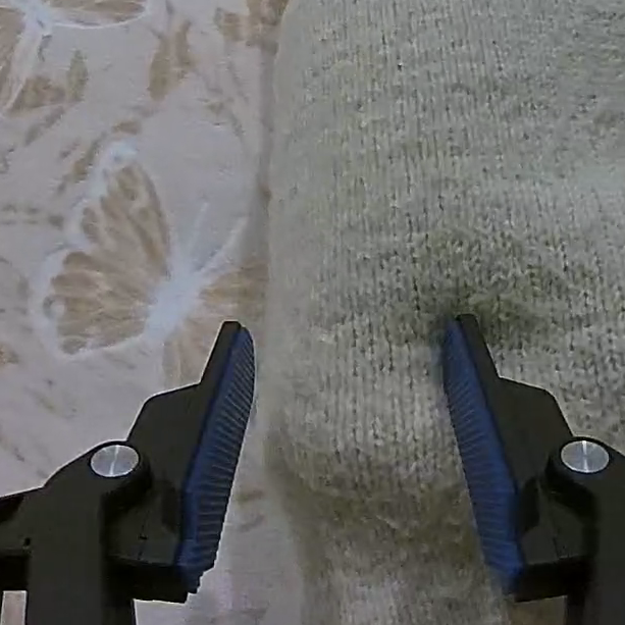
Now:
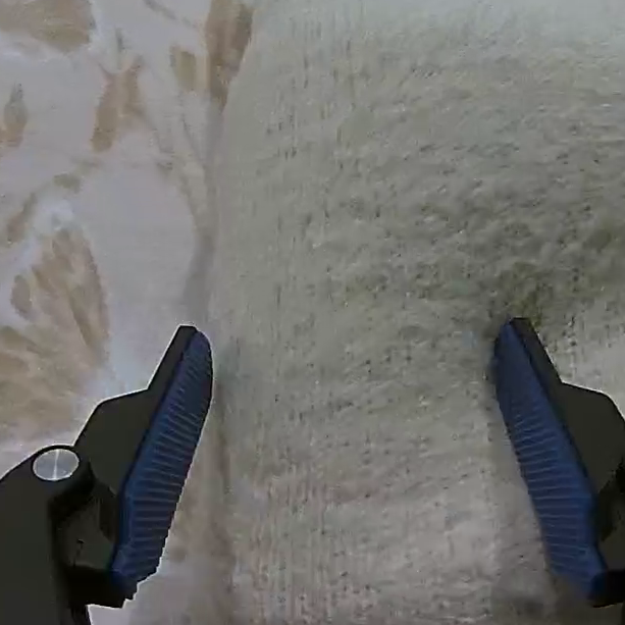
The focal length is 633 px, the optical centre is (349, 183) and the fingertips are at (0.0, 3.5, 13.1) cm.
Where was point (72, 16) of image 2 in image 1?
out of view
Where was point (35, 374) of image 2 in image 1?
[103, 289]
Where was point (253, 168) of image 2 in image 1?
[297, 103]
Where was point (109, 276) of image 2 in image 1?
[169, 201]
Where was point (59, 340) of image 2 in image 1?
[125, 258]
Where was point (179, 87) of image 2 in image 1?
[226, 41]
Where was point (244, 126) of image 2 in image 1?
[287, 70]
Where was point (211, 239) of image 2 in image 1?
[262, 162]
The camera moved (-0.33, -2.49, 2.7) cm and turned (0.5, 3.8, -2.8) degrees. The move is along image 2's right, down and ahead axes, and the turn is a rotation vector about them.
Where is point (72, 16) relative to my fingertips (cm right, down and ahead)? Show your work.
Same point in image 1: out of view, so can't triangulate
Depth ≈ 25.3 cm
Right of the camera ≈ -12.2 cm
Down from the camera ≈ -7.3 cm
From the fingertips = (right, down, depth) - fingertips = (-12.2, -7.3, 25.3) - (0.0, 3.5, 13.1) = (-12.2, -10.8, 12.2) cm
Between the fingers? no
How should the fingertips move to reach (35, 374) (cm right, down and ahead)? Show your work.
Same point in image 1: (103, 289)
Lens distortion: too large to triangulate
Depth ≈ 17.0 cm
Right of the camera ≈ -9.6 cm
Down from the camera ≈ 5.9 cm
From the fingertips = (right, down, depth) - fingertips = (-9.6, 5.9, 17.0) - (0.0, 3.5, 13.1) = (-9.6, 2.4, 3.9) cm
Between the fingers? no
